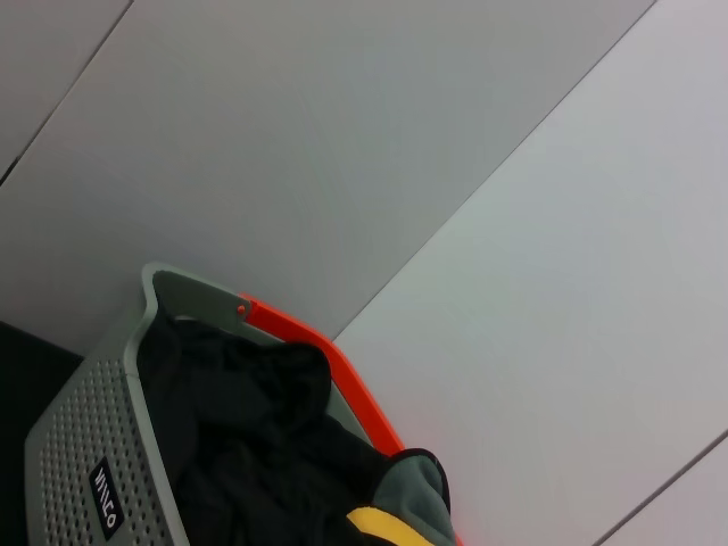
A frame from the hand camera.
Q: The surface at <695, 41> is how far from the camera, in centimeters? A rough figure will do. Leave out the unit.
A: 67
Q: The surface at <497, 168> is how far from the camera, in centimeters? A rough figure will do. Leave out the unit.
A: 79
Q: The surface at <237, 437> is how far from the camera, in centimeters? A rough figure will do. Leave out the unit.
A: 54
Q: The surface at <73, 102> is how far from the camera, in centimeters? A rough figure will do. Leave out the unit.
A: 62
